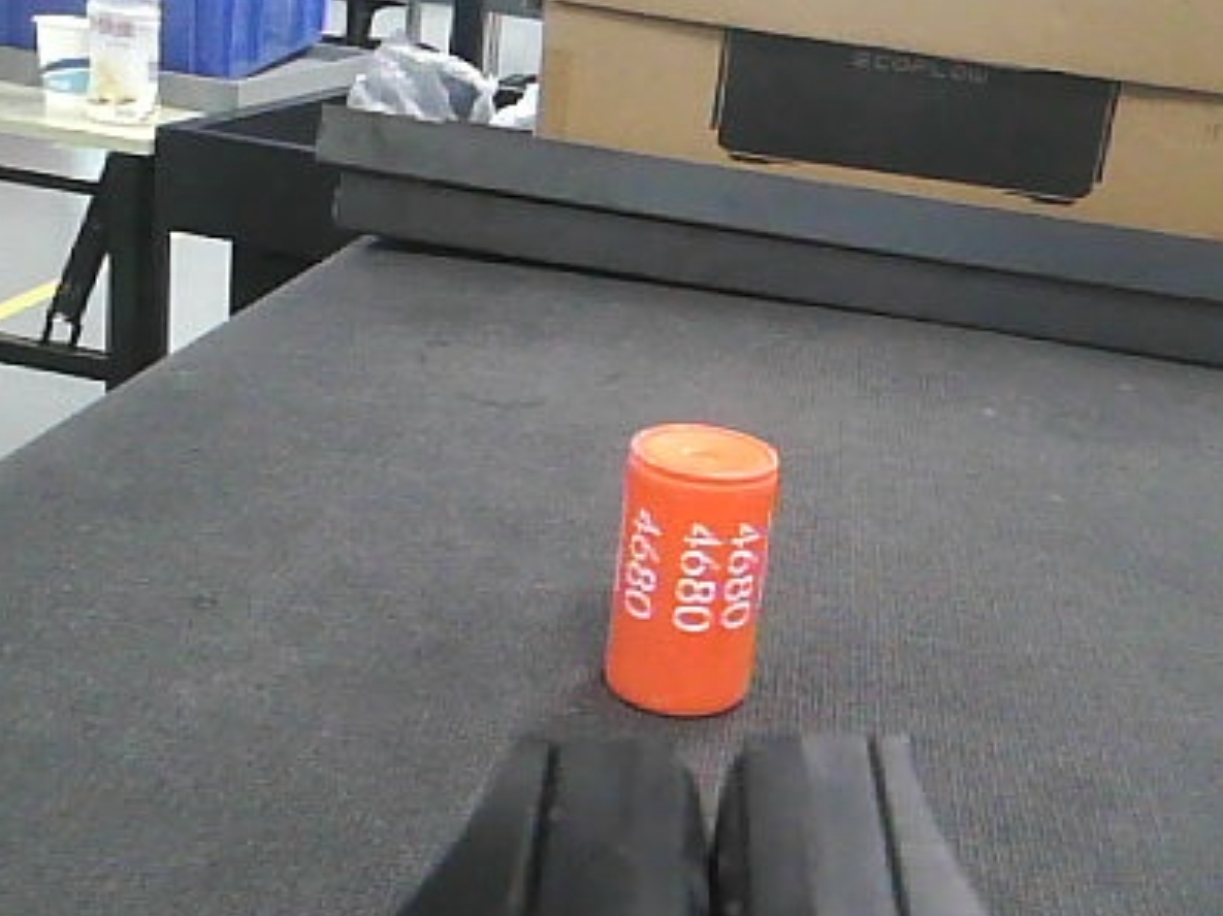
Ignore everything else; how wide is the orange-red cylinder near (x=701, y=484) in cm? Answer in JSON.
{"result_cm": 4.2}
how big is the orange-red cylinder near (x=701, y=484) lengthwise
Answer in cm. Answer in JSON.
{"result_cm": 8.7}
Work out how far the orange-red cylinder near (x=701, y=484) is from the camera's viewpoint. Answer in cm. Answer in JSON.
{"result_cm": 42.8}
